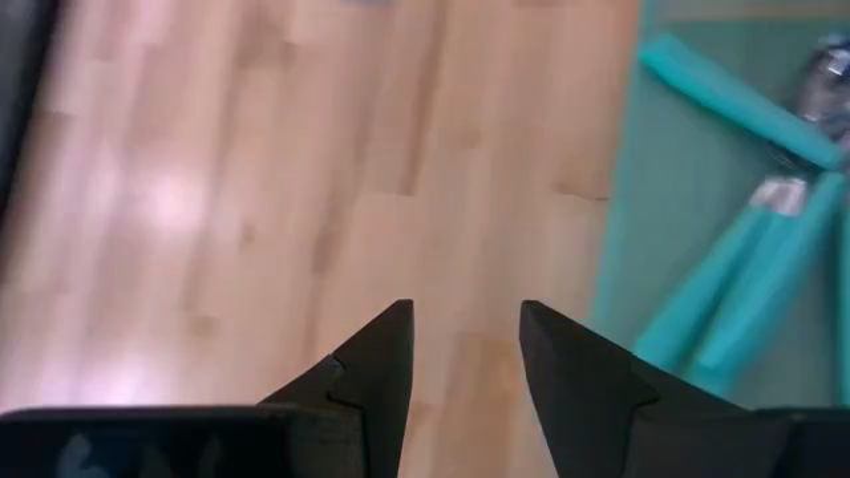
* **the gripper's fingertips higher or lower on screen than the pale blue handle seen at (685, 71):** Lower
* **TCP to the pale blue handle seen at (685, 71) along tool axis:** 15.3 centimeters
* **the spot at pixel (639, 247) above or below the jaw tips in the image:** Above
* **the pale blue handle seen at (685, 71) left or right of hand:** Right
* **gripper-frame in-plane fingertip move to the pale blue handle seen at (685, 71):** 12.9 centimeters right, 6.4 centimeters up
